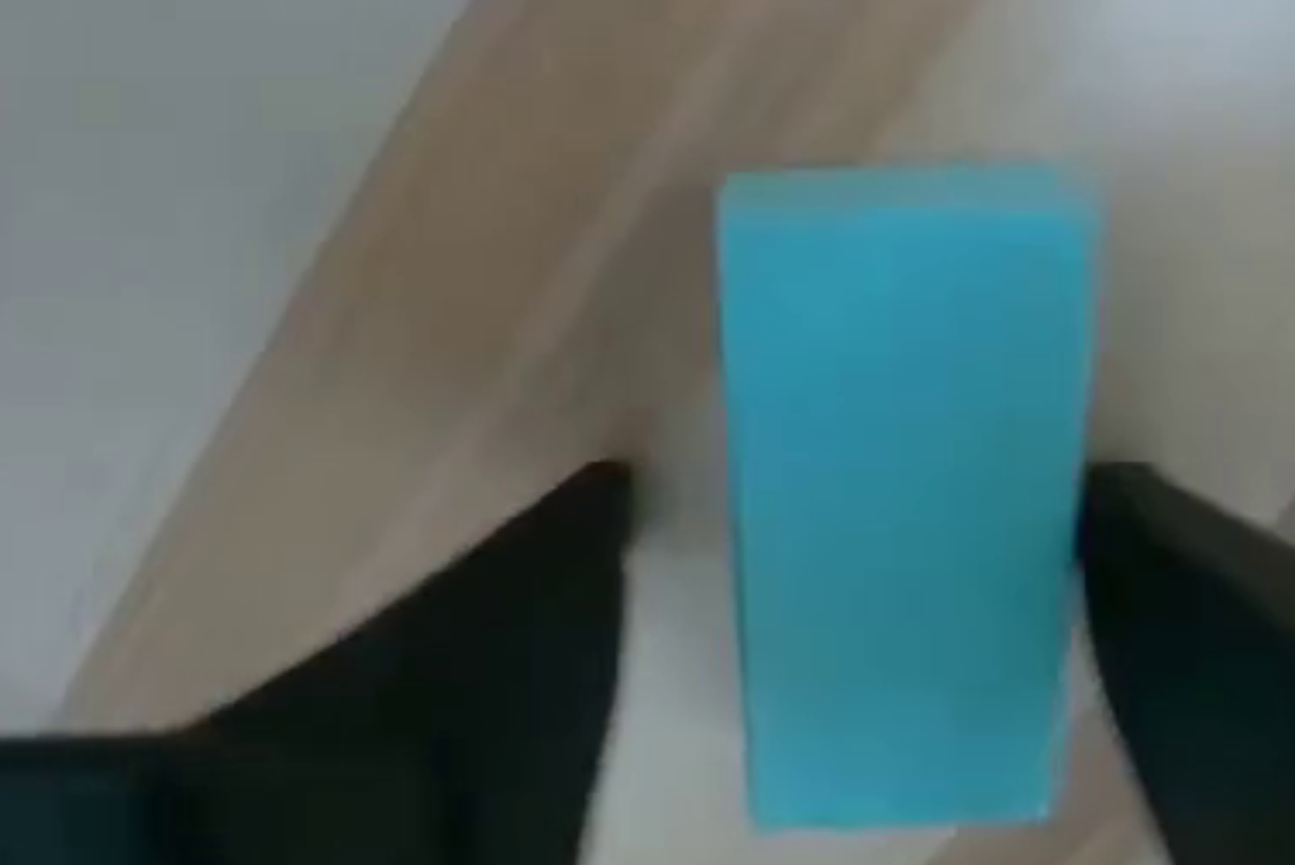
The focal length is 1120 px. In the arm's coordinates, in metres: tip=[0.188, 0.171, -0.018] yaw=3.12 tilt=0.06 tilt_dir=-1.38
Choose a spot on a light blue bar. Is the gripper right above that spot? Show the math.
Light blue bar: at (907, 491)
Going straight down, the gripper lands at: (852, 509)
Error right in the picture ~ 0.002 m
Error up in the picture ~ 0.013 m
Picture right, in the arm's axes = (cos(yaw), sin(yaw)) = (cos(3.12), sin(3.12)) = (-1.000, 0.022)
Picture up, in the arm's axes = (-sin(yaw), cos(yaw)) = (-0.022, -1.000)
Move = error right * picture right + error up * picture up = 0.002 * (-1.000, 0.022) + 0.013 * (-0.022, -1.000) = (-0.002, -0.013) m
New position = tip + move = (0.188, 0.171) + (-0.002, -0.013) = (0.186, 0.158) m
Distance to move = sqrt((-0.002)**2 + (-0.013)**2) = 0.013 m
Lined up (within 0.02 m)? 0.013 < 0.02, so yes
